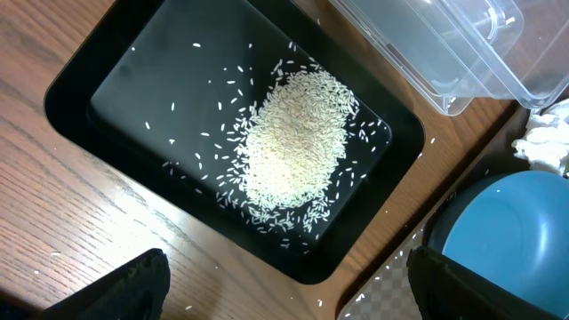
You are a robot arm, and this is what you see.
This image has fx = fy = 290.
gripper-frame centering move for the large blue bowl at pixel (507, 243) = Right by 270mm, down by 172mm
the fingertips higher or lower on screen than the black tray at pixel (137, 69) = Lower
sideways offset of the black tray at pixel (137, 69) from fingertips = Left by 127mm
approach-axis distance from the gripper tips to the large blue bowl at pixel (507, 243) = 200mm
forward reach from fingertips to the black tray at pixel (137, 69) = 182mm
